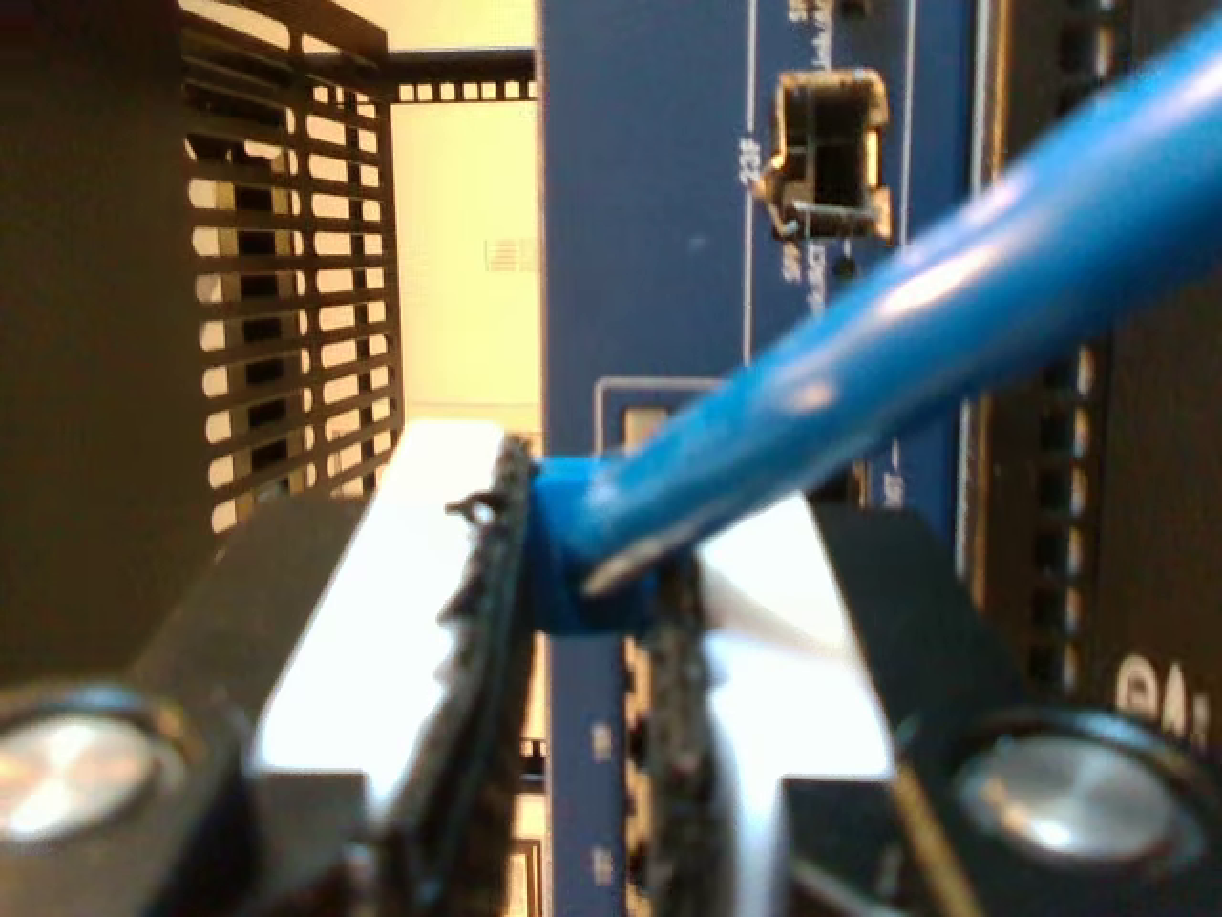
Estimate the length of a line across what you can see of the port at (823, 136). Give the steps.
Physical size: about 1.6 cm
Opposite edges: (823, 71), (823, 237)
Size in the image = 237 - 71 = 166 px
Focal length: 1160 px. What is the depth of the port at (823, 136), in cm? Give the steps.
Distance = focal length * physical size / size in the image = 1160 * 1.6 / 166 = 11.2 cm
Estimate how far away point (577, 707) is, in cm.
13.1
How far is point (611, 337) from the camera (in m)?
0.123
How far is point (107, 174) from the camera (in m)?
0.299
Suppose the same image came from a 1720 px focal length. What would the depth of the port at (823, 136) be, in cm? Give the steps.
Distance = focal length * physical size / size in the image = 1720 * 1.6 / 166 = 16.6 cm
